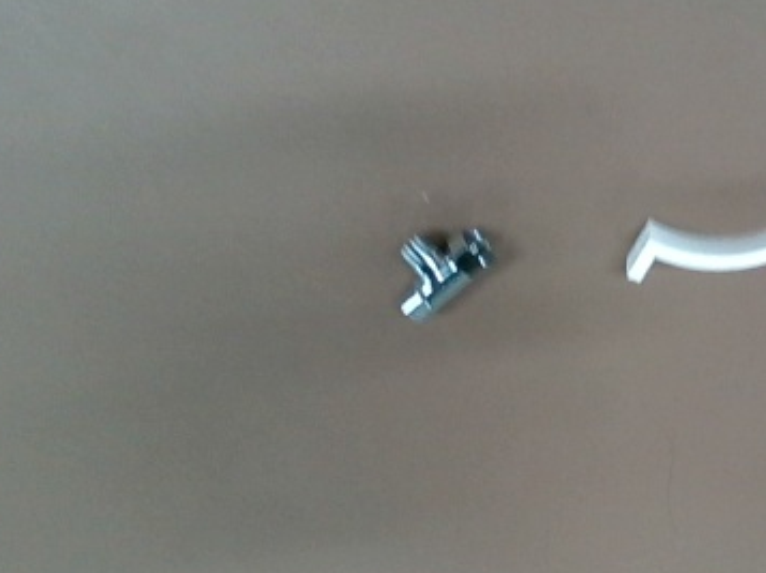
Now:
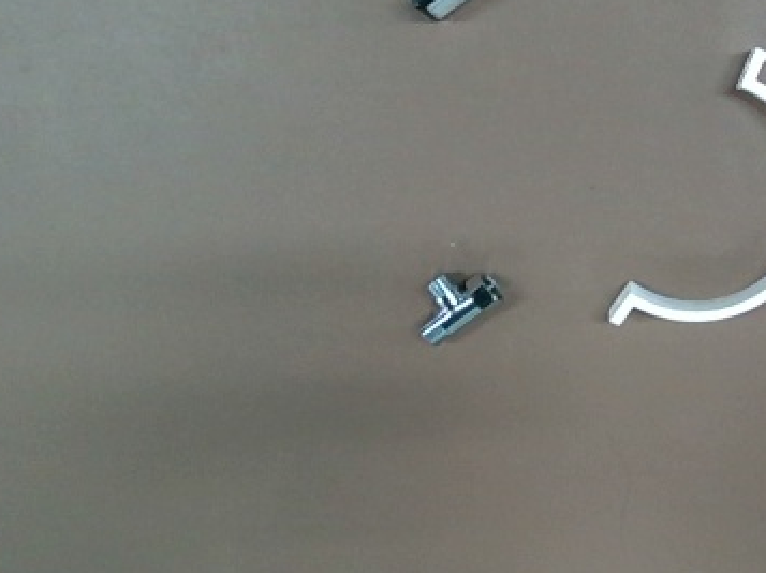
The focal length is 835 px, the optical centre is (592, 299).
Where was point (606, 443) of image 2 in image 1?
[639, 411]
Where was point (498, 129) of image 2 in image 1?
[460, 47]
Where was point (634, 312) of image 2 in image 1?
[656, 264]
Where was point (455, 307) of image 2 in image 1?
[438, 276]
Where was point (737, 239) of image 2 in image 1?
out of view
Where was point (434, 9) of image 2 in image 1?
out of view
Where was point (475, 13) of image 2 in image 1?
out of view
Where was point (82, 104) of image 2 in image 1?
out of view
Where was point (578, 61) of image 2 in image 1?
out of view
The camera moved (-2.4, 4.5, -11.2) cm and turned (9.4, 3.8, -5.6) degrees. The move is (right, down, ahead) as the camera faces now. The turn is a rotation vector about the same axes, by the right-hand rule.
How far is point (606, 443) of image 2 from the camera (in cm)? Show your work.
Match in image 1: (639, 411)
Lens distortion: small
Without the rotation = (639, 411) rotated by (-9.4, -3.8, 5.6) degrees = (566, 556)
Shift in y = 556 − 443 = 113 px
Pixels from centre = 556 − 299 = 257 px
Depth = (focal length × move down − pixels from centre × move ahead) ÷ shift = (835 × 4.5 − 257 × (-11.2)) ÷ 113 = (3757.5 − (-2878.4)) ÷ 113 = 6635.9 ÷ 113 = 58.7 cm
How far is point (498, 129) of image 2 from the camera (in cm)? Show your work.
Match in image 1: (460, 47)
Lens distortion: small
Without the rotation = (460, 47) rotated by (-9.4, -3.8, 5.6) degrees = (427, 175)
Shift in x = 427 − 498 = -71 px
Pixels from centre = 427 − 592 = -165 px
Depth = (focal length × move right − pixels from centre × move ahead) ÷ shift = (835 × (-2.4) − (-165) × (-11.2)) ÷ (-71) = (-2004 − 1848) ÷ (-71) = -3852 ÷ (-71) = 54.3 cm
